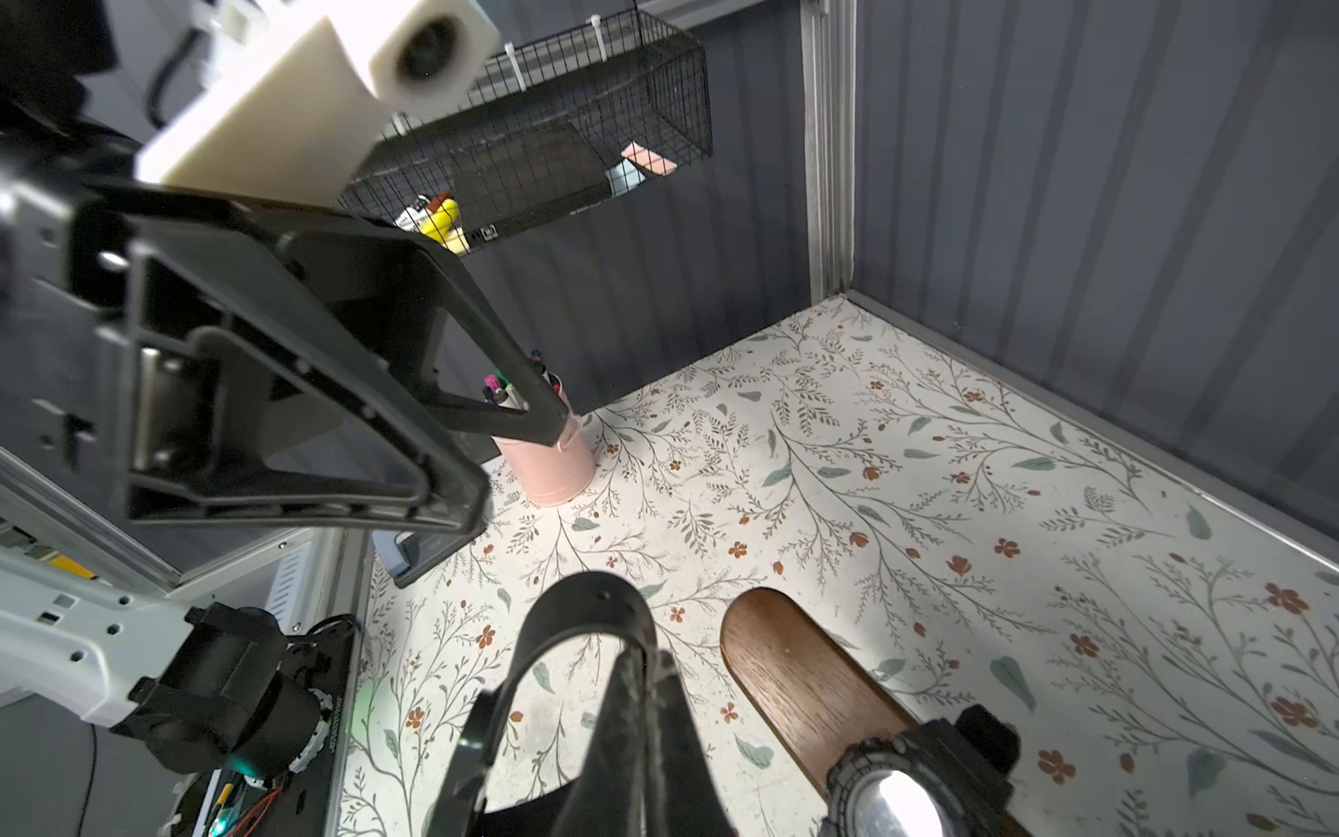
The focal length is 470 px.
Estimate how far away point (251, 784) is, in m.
0.376
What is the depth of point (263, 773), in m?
0.371
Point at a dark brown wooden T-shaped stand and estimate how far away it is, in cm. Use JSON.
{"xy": [825, 707], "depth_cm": 19.9}
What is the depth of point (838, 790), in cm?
17.2
